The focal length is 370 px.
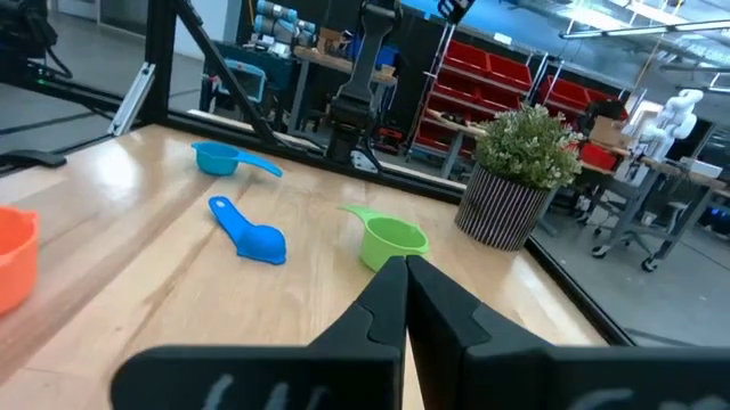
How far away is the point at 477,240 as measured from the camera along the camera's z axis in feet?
2.084

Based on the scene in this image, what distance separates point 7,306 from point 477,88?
4.813 meters

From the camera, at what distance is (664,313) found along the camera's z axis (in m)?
2.537

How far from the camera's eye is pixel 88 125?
0.666 meters

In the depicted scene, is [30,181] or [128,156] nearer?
[30,181]

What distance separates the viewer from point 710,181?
2.840 metres

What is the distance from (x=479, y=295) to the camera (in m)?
0.470

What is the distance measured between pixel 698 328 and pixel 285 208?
3.151m

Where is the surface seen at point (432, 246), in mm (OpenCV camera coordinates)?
(101, 60, 566)

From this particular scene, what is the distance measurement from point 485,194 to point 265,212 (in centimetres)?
35.4

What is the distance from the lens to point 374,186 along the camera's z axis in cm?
74.8

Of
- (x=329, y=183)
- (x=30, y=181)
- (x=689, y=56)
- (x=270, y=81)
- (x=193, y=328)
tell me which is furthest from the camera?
(x=689, y=56)

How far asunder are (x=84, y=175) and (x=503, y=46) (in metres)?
4.879

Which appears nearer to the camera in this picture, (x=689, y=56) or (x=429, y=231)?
(x=429, y=231)

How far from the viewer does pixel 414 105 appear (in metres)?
4.636

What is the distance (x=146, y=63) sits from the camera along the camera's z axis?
0.655 metres

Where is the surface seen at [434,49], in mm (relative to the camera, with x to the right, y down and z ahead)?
(809, -1908, 4428)
